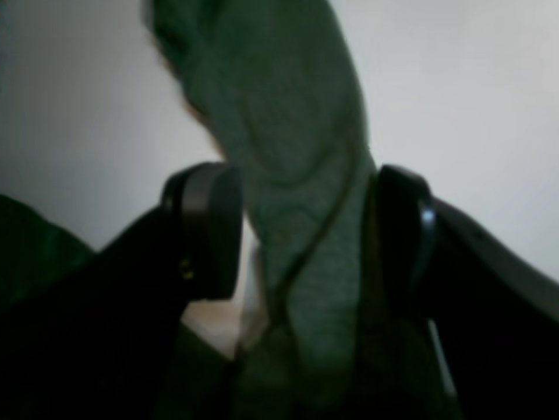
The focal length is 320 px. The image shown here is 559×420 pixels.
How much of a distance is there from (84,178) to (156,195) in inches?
3.57

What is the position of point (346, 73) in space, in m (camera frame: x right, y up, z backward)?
(0.031, 0.062, -0.143)

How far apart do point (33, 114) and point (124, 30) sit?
146 mm

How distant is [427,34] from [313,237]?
0.095 metres

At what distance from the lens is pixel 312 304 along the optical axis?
4.67 inches

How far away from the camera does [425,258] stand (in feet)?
0.261

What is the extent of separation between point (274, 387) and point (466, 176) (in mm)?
112

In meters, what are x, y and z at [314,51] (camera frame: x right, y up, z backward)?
(0.017, 0.077, -0.154)

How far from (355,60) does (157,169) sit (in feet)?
0.456

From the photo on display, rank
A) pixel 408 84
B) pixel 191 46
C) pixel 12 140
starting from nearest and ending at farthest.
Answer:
1. pixel 408 84
2. pixel 191 46
3. pixel 12 140

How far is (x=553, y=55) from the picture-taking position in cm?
10.0

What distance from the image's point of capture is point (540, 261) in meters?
0.095

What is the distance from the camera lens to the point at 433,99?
4.72 inches

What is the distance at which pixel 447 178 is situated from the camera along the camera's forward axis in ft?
0.372

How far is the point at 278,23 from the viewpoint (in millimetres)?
166

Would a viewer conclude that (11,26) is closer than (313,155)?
No

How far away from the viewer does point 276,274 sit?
5.27 inches

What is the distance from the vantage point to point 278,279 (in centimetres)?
13.3

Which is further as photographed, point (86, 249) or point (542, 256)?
point (86, 249)

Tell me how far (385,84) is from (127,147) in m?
0.182

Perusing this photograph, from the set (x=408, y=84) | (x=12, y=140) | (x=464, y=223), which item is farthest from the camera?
(x=12, y=140)

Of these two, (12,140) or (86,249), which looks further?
(12,140)

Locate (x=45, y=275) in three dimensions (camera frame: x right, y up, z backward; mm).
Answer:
(-173, -49, -253)
